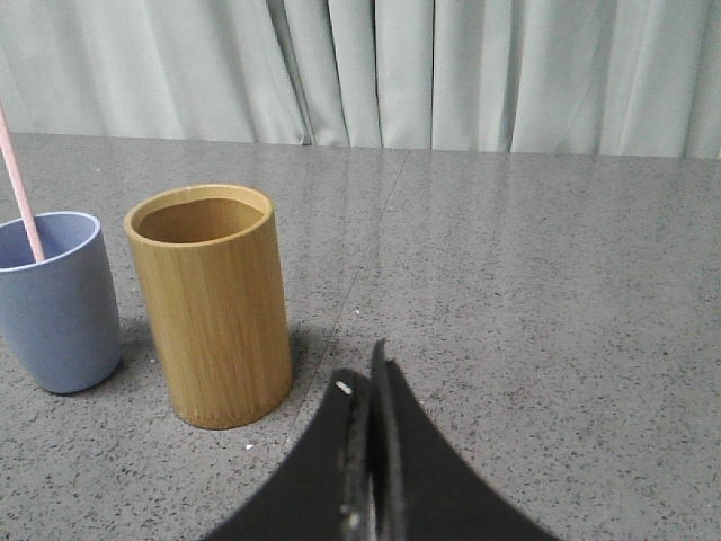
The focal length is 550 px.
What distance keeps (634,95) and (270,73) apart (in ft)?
1.56

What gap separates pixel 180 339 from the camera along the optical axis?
309 millimetres

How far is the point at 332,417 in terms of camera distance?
0.299 ft

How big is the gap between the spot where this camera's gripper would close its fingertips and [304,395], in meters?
0.26

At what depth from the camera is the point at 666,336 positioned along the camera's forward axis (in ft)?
1.33

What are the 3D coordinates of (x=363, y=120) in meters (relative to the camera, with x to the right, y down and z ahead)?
(0.009, -0.194, 0.784)

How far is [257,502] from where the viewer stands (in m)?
0.07

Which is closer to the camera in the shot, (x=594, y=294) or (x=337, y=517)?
(x=337, y=517)

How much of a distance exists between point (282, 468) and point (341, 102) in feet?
2.45

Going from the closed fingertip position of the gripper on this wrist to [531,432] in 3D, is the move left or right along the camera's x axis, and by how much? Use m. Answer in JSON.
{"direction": "right", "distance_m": 0.101}

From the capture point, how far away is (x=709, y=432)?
0.33 m

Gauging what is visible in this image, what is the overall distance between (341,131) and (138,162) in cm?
28.8

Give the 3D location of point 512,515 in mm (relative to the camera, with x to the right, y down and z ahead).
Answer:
(18, 30, 65)

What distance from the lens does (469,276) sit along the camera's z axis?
0.49 m

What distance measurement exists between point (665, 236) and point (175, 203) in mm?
452

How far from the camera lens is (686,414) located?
34.0cm

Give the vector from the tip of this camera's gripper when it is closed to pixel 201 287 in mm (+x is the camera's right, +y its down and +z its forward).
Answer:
(-85, -16, 175)

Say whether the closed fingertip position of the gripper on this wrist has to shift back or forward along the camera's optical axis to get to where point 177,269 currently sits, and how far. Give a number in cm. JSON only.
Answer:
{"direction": "forward", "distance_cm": 17.0}

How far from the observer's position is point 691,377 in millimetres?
369

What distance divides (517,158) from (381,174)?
18.6 cm

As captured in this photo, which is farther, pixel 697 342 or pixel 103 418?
pixel 697 342

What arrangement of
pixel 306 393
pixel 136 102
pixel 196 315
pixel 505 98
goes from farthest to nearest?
pixel 136 102 > pixel 505 98 > pixel 306 393 > pixel 196 315

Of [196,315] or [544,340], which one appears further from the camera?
[544,340]

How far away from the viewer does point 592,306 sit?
0.44 m

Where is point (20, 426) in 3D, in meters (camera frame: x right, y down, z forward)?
(-0.210, 0.106, 0.350)

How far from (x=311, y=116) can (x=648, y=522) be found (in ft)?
2.14

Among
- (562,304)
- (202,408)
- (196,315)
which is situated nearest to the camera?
(196,315)
